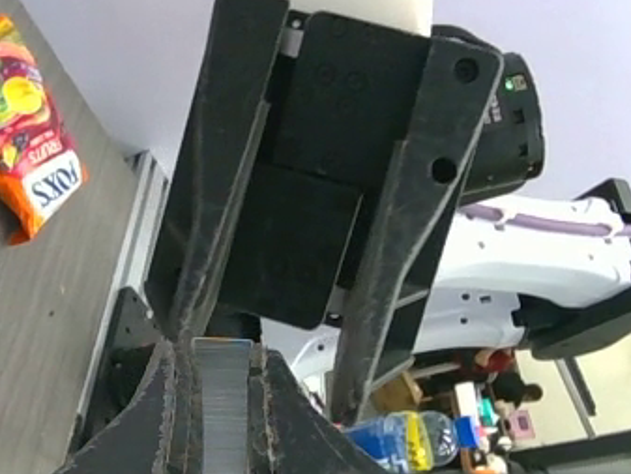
The picture puts the surface at (x=304, y=147) at a depth of 0.236 m.
When the surface at (x=150, y=199) and the surface at (x=68, y=311) are compared by distance to the camera, the closer is the surface at (x=68, y=311).
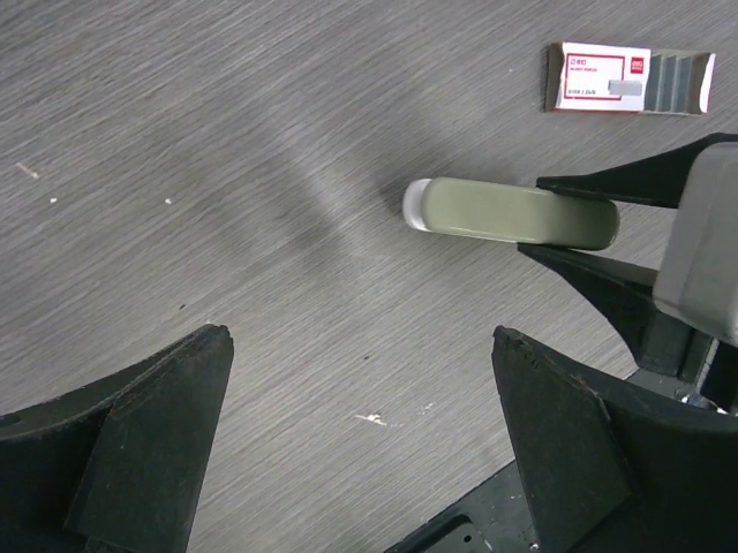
The picture puts the small pink-and-white printed box located at (x=600, y=78) at a depth of 0.283 m.
When the surface at (x=142, y=164) and the surface at (x=647, y=301) are compared by distance to the camera, the closer is the surface at (x=647, y=301).
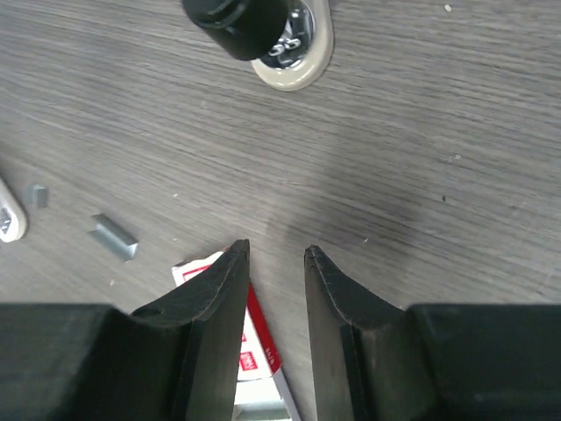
The picture puts the pink-and-white printed box located at (x=254, y=351) at a depth of 0.170 m.
When the surface at (x=166, y=46) and the table located at (x=386, y=158) are compared by distance to the camera, the closer is the table located at (x=386, y=158).
